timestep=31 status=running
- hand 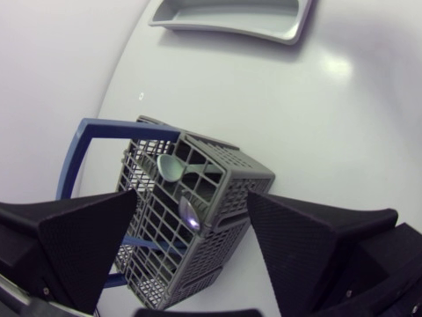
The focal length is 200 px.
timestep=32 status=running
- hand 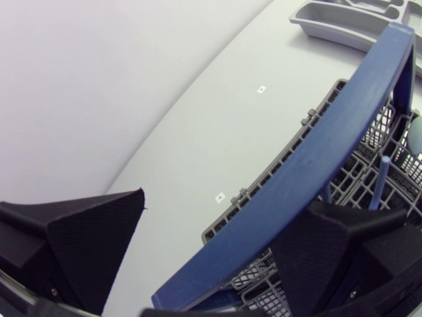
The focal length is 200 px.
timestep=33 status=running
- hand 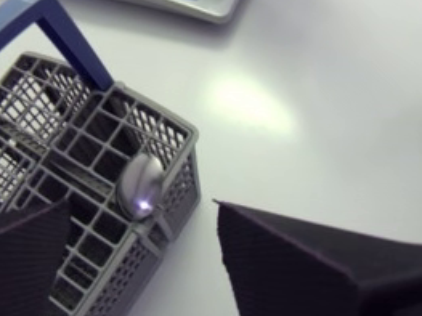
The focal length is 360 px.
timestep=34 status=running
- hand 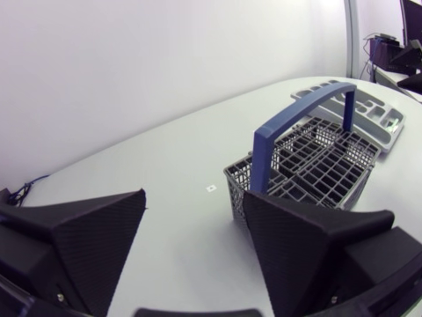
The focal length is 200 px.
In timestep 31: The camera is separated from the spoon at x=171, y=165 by 0.17 m.
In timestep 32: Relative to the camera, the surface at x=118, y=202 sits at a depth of 0.08 m.
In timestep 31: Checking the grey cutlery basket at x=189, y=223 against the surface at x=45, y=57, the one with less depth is the grey cutlery basket at x=189, y=223.
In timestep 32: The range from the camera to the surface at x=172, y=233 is 0.39 m.
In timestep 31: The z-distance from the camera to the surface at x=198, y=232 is 0.16 m.
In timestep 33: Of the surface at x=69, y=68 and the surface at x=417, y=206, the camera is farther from the surface at x=417, y=206.
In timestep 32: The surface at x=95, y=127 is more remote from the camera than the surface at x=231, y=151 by 0.16 m.
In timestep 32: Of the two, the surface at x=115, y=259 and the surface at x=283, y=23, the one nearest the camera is the surface at x=115, y=259.
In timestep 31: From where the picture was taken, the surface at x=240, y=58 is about 0.29 m away.
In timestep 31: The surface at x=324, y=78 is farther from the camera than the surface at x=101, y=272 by 0.14 m.
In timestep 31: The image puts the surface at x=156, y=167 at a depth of 0.20 m.
